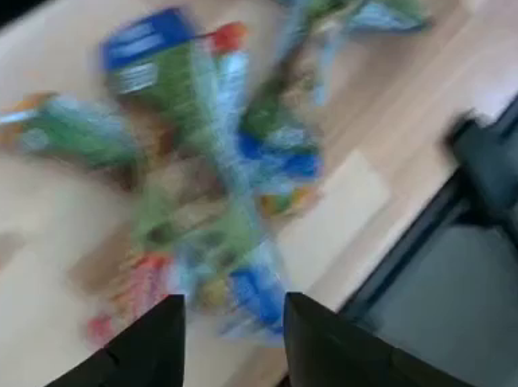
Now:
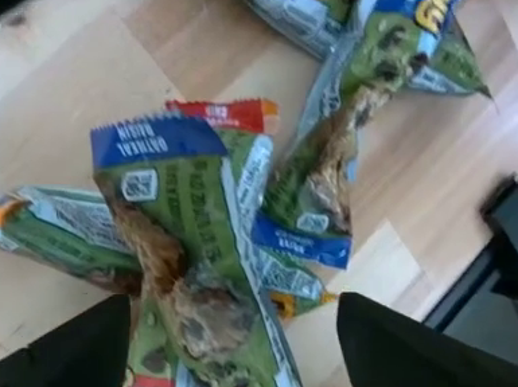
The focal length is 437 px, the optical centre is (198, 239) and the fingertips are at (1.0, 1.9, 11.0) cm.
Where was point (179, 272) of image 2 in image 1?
[170, 146]
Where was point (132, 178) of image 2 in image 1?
[135, 72]
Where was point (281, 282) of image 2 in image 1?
[262, 183]
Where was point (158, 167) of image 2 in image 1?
[150, 56]
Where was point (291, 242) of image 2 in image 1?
[271, 156]
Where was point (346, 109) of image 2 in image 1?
[308, 34]
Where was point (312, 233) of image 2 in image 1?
[290, 145]
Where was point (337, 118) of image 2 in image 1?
[300, 43]
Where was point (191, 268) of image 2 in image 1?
[181, 143]
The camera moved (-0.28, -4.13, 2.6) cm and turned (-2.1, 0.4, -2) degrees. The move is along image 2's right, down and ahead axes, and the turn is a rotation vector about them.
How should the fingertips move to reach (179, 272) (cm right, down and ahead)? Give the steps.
In image 1: (170, 146)
Lens distortion: small
Corrected for the turn = (170, 146) rotated by (2.1, -0.4, 2) degrees = (170, 128)
Disparity in y = 128 - 272 = -144 px
Pixels from centre = 128 - 239 = -111 px
Depth = (focal length * move down - pixels from centre * move ahead) / disparity = (437 * (-4.13) - (-111) * 2.6) / (-144) = (-1804.81 - (-288.6)) / (-144) = -1516.21 / (-144) = 10.5 cm
Right of the camera = (x - centre x) * depth / focal length = (179 - 198) * 10.5 / 437 = -0.5 cm
Down from the camera = (y - centre y) * depth / focal length = (272 - 239) * 10.5 / 437 = 0.8 cm
Offset = (right, down, depth) - fingertips = (-0.5, 0.8, 10.5) - (1.0, 1.9, 11.0) = (-1.5, -1.1, -0.5) cm
Is that point where the fingertips would close? maybe
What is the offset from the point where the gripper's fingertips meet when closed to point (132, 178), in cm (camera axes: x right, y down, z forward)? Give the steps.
In image 1: (135, 72)
Lens distortion: small
Corrected for the turn = (135, 72) rotated by (2.1, -0.4, 2) degrees = (137, 51)
Disparity in y = 51 - 178 = -127 px
Pixels from centre = 51 - 239 = -188 px
Depth = (focal length * move down - pixels from centre * move ahead) / disparity = (437 * (-4.13) - (-188) * 2.6) / (-127) = (-1804.81 - (-488.8)) / (-127) = -1316.01 / (-127) = 10.4 cm
Right of the camera = (x - centre x) * depth / focal length = (132 - 198) * 10.4 / 437 = -1.6 cm
Down from the camera = (y - centre y) * depth / focal length = (178 - 239) * 10.4 / 437 = -1.5 cm
Offset = (right, down, depth) - fingertips = (-1.6, -1.5, 10.4) - (1.0, 1.9, 11.0) = (-2.6, -3.4, -0.6) cm
Is that point where the fingertips would close? no
